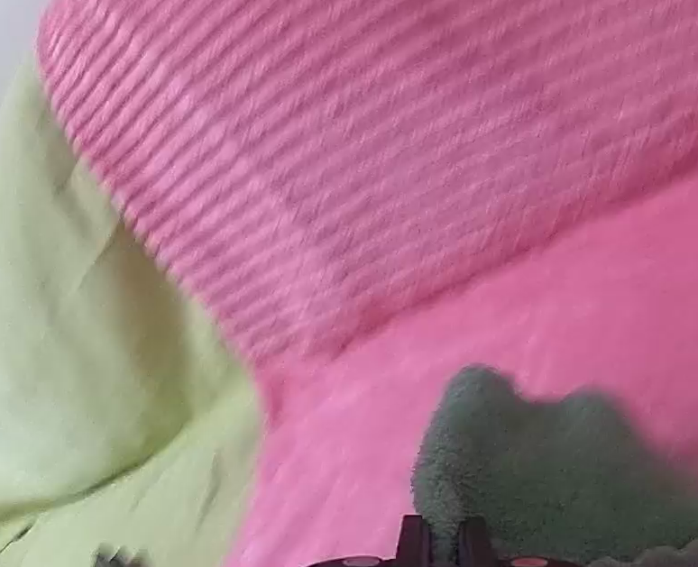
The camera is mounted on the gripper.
What depth does the camera see the surface at x=428, y=207 at? No need to be exact.
=> around 47 cm
Check whether the distance from the camera to the surface at x=611, y=163 exceeds 23 cm.
=> yes
If you stretched a string from the surface at x=377, y=135 straight to the surface at x=428, y=207, how long would it be? No need to be exact.
=> around 6 cm
Can you tell how far the surface at x=377, y=135 is from the camera? No need to be exact.
=> around 46 cm
how far apart the surface at x=50, y=251 and the surface at x=611, y=163
No need to be exact.
=> around 51 cm
Find the real distance, not the image one, between the surface at x=133, y=280 and the surface at x=129, y=203. No need to be exact.
=> around 10 cm
Checking: how far is the surface at x=50, y=251 from my camera right now? No need to be exact.
=> around 62 cm
